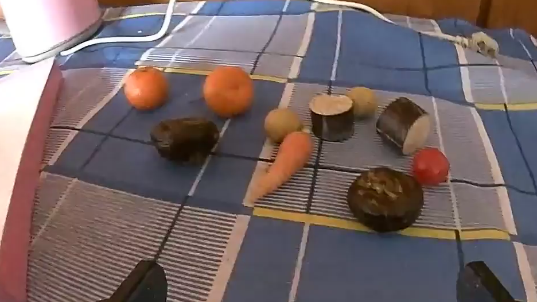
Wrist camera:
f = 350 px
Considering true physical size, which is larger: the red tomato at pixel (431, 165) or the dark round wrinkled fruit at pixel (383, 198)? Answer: The dark round wrinkled fruit.
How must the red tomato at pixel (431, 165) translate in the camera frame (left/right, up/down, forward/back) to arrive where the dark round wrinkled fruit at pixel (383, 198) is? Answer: 38 millimeters left, 18 millimeters down, 27 millimeters back.
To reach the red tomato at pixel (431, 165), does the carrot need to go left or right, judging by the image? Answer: Right.
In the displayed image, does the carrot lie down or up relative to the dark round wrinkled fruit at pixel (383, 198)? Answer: Up.
